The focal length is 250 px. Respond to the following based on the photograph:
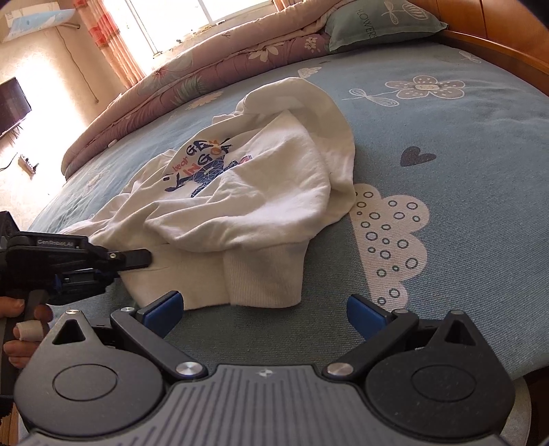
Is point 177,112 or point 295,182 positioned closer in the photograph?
point 295,182

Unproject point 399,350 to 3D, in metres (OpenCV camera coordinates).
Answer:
(0.044, 0.037, 0.069)

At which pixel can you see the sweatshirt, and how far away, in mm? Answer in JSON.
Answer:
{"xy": [274, 191], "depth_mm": 234}

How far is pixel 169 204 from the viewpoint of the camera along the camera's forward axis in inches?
8.82

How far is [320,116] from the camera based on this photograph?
0.293 m

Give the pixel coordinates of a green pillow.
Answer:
[377,24]

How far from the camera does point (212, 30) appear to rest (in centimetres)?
189.1

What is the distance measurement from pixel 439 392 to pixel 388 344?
1.00 inches

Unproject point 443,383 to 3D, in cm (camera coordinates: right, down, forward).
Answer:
(4.3, 3.6, 4.3)

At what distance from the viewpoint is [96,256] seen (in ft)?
0.664

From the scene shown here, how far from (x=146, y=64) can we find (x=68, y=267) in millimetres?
2874

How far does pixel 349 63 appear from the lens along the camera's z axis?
562mm

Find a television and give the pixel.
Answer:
[12,102]

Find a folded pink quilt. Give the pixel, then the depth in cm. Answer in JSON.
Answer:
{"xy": [205, 75], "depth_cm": 86.8}

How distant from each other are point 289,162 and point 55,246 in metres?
0.234

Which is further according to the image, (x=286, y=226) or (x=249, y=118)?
(x=249, y=118)

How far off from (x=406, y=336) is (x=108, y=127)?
1.454 m

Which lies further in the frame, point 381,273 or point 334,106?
point 334,106

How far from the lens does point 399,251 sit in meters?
0.174

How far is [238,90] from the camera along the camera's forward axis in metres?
0.728

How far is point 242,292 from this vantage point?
0.182 meters
